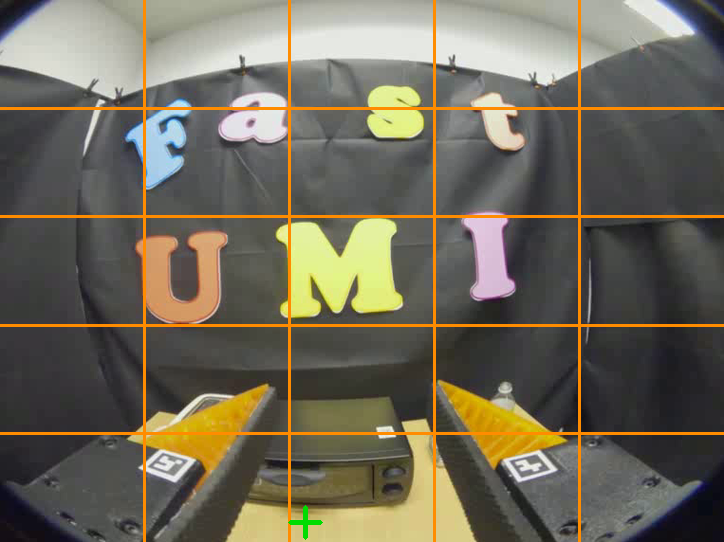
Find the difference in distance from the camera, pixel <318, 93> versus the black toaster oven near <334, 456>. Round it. 18 in.
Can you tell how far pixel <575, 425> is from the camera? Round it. 34 in.
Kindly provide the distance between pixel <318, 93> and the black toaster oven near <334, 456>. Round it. 45 in.
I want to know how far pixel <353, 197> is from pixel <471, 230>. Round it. 15 in.
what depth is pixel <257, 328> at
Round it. 33 in.
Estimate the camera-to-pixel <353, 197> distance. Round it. 35 in.
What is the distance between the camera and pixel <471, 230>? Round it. 35 in.
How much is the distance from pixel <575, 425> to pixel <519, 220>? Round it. 40 in.
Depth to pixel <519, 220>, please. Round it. 35 in.
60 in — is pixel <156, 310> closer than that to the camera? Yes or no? Yes.
